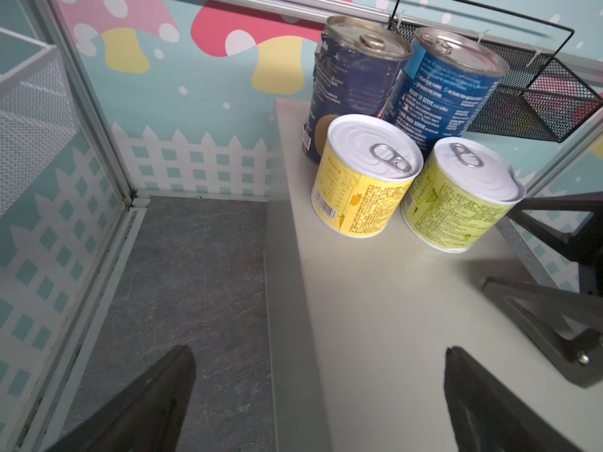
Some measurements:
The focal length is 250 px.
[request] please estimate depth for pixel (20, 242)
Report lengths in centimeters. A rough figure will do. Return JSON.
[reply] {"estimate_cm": 41}
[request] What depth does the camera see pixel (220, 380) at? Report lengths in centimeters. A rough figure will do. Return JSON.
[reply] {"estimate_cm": 44}
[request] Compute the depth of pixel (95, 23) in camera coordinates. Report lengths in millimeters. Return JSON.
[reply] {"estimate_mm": 426}
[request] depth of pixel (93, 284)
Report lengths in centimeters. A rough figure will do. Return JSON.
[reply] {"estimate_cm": 54}
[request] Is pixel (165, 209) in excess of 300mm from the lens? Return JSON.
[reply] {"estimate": true}
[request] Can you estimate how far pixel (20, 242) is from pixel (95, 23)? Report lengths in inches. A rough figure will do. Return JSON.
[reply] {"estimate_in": 14}
